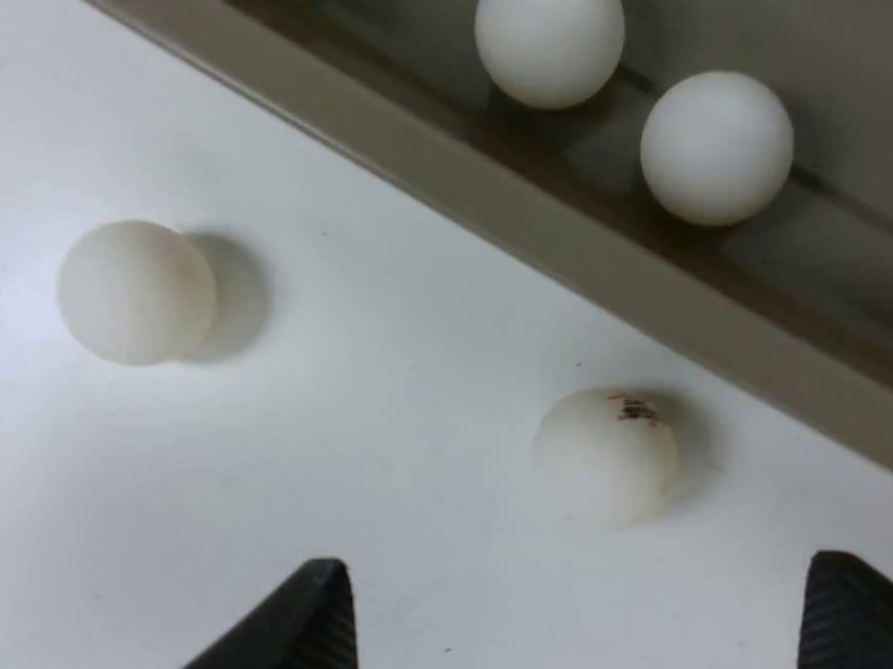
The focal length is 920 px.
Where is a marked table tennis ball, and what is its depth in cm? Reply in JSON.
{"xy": [603, 442], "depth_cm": 24.0}
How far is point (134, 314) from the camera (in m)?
0.254
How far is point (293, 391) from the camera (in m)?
0.280
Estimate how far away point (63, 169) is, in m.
0.281
